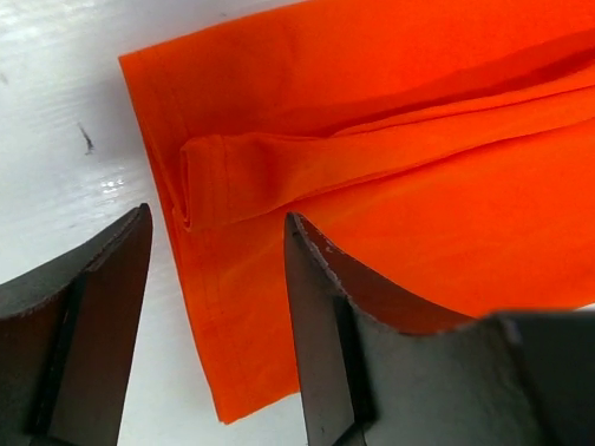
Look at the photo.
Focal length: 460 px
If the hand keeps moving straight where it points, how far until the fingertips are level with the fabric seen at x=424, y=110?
2.7 inches
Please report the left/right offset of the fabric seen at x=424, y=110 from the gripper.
right by 3.5 inches
